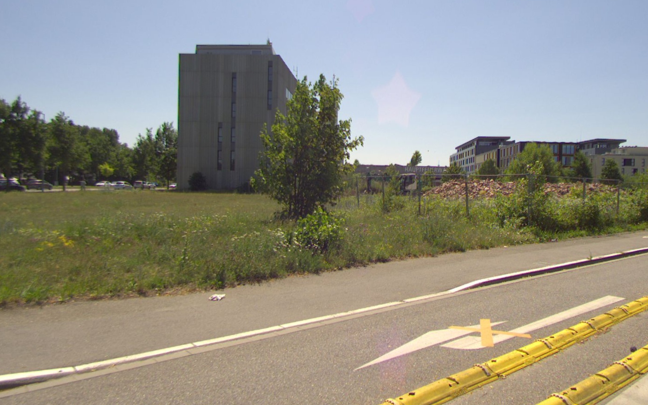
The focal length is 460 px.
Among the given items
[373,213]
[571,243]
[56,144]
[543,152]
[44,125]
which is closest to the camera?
[571,243]

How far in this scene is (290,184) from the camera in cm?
1589

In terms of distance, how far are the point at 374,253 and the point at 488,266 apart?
229cm

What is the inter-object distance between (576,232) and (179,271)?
500 inches

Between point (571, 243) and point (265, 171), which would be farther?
point (265, 171)

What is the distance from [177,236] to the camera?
11.5 m

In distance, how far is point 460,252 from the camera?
10469mm

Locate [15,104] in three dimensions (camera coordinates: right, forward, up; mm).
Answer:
(-33923, 53574, 10442)

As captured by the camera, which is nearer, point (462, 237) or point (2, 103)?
point (462, 237)

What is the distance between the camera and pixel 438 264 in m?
8.88

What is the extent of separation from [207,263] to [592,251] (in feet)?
28.0

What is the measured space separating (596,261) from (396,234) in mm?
4540

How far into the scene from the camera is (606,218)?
17058 millimetres

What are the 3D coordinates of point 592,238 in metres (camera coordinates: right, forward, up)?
(8.44, 13.90, -1.09)

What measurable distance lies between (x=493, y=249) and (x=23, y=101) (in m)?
57.7

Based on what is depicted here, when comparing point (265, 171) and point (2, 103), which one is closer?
point (265, 171)

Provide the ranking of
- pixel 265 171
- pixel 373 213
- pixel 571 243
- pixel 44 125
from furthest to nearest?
pixel 44 125, pixel 373 213, pixel 265 171, pixel 571 243

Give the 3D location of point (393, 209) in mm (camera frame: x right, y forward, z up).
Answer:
(3091, 20134, -292)

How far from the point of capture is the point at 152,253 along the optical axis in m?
8.56

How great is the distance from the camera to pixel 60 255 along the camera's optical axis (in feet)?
26.0

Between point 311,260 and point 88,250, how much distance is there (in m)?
4.12

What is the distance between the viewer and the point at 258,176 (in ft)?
52.8

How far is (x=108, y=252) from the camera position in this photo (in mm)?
9189
